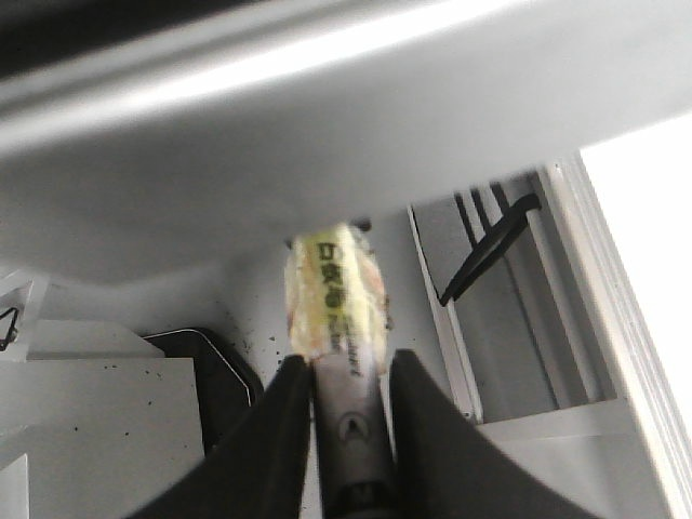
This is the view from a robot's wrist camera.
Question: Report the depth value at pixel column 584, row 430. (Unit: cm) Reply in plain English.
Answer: In this image, the depth of pixel column 584, row 430 is roughly 36.9 centimetres.

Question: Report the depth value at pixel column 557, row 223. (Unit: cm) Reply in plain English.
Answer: In this image, the depth of pixel column 557, row 223 is roughly 28.8 centimetres.

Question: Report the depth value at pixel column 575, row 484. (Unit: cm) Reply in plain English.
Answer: In this image, the depth of pixel column 575, row 484 is roughly 40.9 centimetres.

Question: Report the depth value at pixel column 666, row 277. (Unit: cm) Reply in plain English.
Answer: In this image, the depth of pixel column 666, row 277 is roughly 24.5 centimetres.

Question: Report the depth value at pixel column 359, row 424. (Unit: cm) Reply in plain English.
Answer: In this image, the depth of pixel column 359, row 424 is roughly 10.4 centimetres.

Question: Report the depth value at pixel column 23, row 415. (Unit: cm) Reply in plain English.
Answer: In this image, the depth of pixel column 23, row 415 is roughly 49.5 centimetres.

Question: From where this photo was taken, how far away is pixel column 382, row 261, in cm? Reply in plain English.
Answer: In camera coordinates, pixel column 382, row 261 has a depth of 116.8 centimetres.

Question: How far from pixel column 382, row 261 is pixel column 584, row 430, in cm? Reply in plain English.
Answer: From pixel column 584, row 430 to pixel column 382, row 261 it is 81.0 centimetres.

